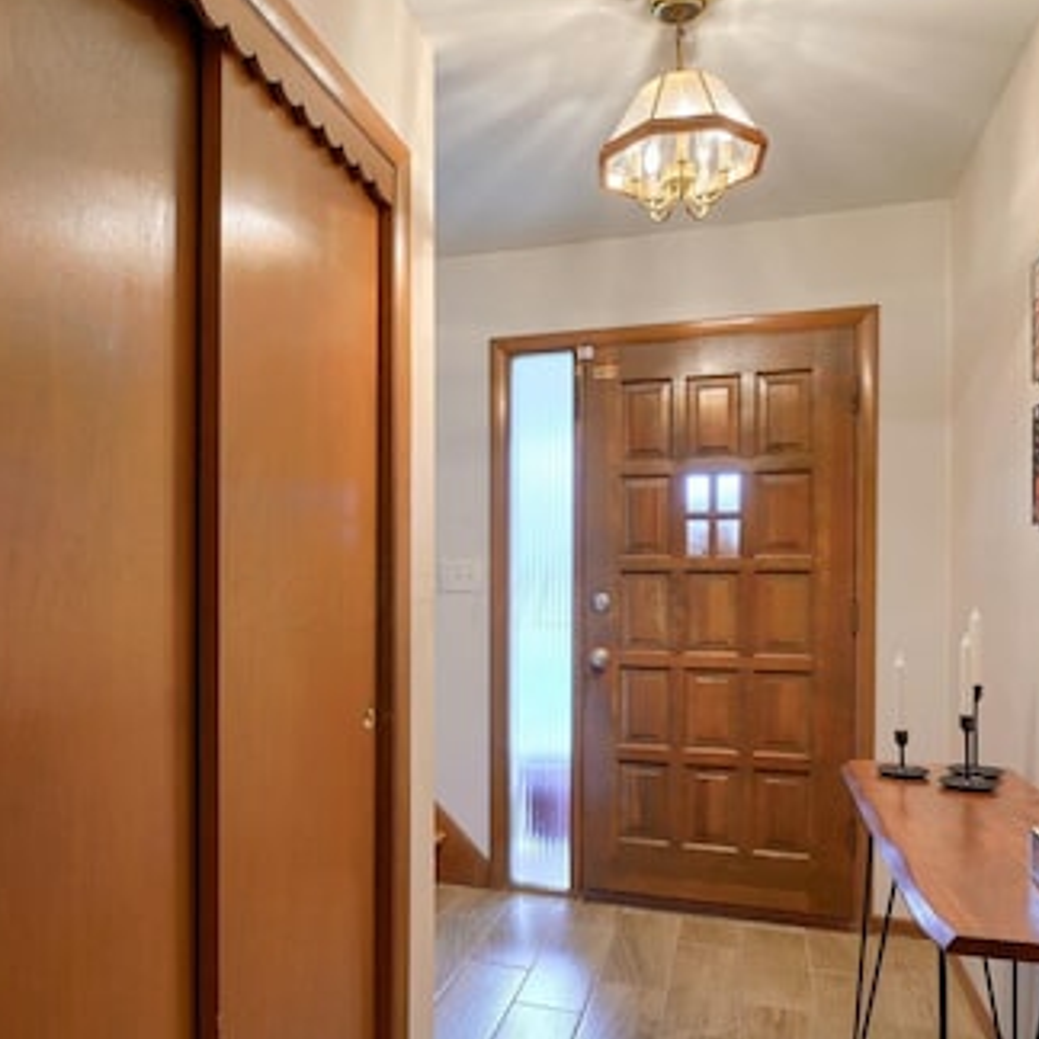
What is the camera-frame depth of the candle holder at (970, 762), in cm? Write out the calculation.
Edges: (981, 684), (949, 791)
Physical span across the view ≈ 25.4 cm
Span in the image = √((981 - 949)² + (791 - 684)²) = 112 px
Focal length ≈ 880 px
Distance from the camera = focal length × physical span / span in the image = 880 × 25.4 / 112 = 199.6 cm
